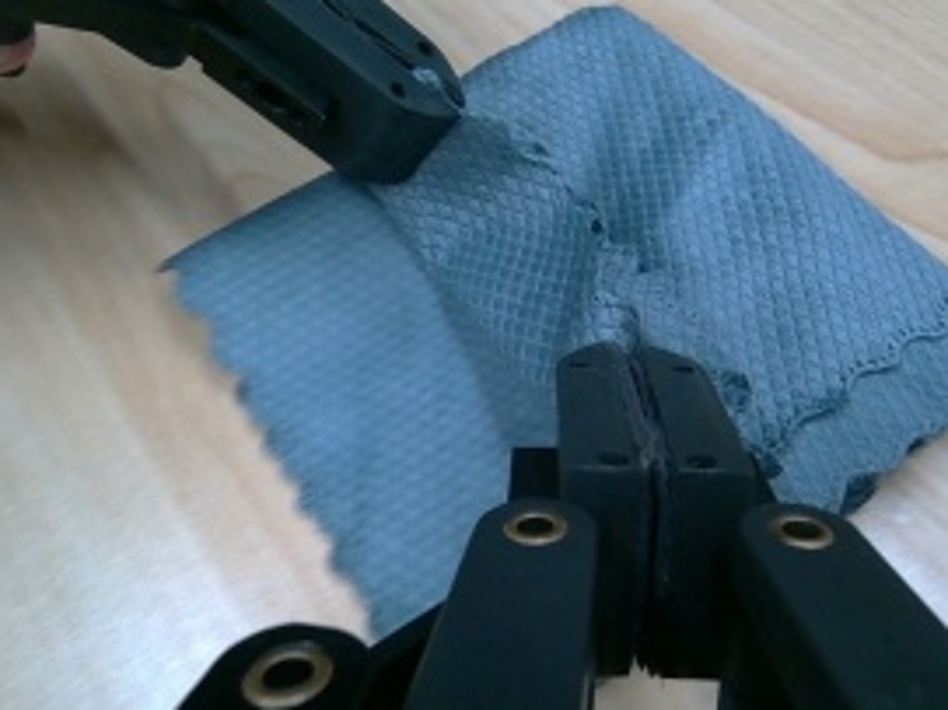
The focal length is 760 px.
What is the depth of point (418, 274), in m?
0.130
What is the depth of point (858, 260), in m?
0.126
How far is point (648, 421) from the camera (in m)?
0.087
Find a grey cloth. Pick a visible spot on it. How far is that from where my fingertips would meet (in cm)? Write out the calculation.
Where the fingertips would meet: pixel (622, 428), depth ≈ 11.2 cm
Grey cloth: pixel (617, 211), depth ≈ 13.4 cm
Ahead = object depth - fingertip depth = 13.4 - 11.2 = 2.2 cm
Right of the fingertips ≈ 0.1 cm
Down from the fingertips ≈ -3.7 cm
Straight-line distance = sqrt(ahead^2 + right^2 + down^2) = sqrt(2.2^2 + 0.1^2 + (-3.7)^2) = 4.3 cm
